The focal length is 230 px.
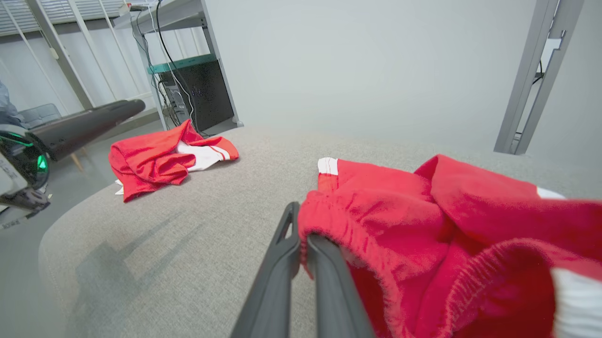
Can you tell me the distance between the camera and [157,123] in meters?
2.358

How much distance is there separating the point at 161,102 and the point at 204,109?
0.337 meters

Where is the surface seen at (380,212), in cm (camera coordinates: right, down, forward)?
(6.0, 1.9, 17.5)

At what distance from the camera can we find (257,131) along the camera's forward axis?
0.564m

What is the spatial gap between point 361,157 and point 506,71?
1.382 feet

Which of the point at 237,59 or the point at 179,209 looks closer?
the point at 179,209

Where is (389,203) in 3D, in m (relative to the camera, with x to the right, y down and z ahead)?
(0.068, 0.013, 0.179)

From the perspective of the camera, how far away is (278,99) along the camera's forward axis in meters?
0.897

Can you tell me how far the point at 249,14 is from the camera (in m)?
0.780

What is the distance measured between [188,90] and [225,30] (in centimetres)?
102.2

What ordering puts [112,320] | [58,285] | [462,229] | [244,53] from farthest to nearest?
[244,53] → [58,285] → [112,320] → [462,229]

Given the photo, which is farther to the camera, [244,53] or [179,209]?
[244,53]

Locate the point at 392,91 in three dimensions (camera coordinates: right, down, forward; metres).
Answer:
(0.255, -0.266, 0.644)

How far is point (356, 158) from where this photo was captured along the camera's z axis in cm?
36.2

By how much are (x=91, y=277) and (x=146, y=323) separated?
0.111 metres

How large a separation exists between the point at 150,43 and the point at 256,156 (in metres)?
1.920

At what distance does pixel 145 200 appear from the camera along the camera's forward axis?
353 millimetres

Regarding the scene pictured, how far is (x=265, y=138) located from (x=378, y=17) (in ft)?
1.391

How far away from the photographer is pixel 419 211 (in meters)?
0.173

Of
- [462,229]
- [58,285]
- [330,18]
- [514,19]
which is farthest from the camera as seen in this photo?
[330,18]

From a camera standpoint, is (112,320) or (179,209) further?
(179,209)

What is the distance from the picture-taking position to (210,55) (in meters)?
1.848

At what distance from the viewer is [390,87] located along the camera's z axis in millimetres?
643
